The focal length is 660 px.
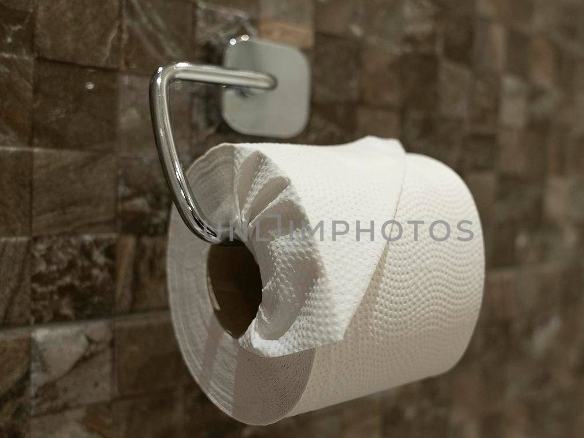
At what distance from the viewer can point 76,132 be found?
1.40ft

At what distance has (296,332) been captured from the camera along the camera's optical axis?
0.32 metres

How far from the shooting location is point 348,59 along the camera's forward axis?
56 cm

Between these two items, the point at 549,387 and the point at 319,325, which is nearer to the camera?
the point at 319,325

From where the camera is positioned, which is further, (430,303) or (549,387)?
(549,387)

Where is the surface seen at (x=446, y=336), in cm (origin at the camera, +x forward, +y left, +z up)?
(42, -10, -8)

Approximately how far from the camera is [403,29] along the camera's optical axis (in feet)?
1.95

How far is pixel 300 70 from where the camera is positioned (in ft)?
1.67

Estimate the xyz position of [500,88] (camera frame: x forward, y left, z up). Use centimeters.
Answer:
(69, -22, 14)

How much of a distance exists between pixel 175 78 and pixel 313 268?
149 mm

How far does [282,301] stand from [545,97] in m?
0.54

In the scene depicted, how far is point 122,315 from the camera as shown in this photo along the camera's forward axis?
0.45 m

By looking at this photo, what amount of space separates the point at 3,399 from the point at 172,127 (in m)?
0.20

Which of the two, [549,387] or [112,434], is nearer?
[112,434]

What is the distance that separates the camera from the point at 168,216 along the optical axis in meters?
0.47

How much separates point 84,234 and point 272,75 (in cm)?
17

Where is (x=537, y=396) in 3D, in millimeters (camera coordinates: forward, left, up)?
(787, -299, -216)

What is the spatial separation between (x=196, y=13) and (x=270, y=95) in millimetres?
75

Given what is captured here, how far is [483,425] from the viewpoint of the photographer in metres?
0.72

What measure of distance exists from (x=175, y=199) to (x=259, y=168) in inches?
2.0

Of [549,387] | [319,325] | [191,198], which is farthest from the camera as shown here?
[549,387]

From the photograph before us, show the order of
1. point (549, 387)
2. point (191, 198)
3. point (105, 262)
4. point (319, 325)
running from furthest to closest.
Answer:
1. point (549, 387)
2. point (105, 262)
3. point (191, 198)
4. point (319, 325)

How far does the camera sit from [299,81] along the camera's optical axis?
1.66 ft
